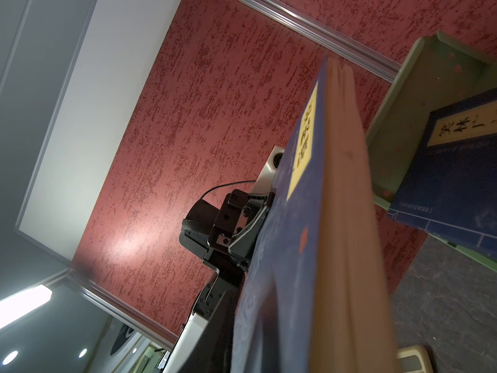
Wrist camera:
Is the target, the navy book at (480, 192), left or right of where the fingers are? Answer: right
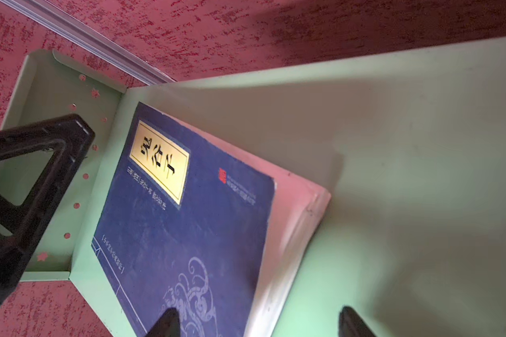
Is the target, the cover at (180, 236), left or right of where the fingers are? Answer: left
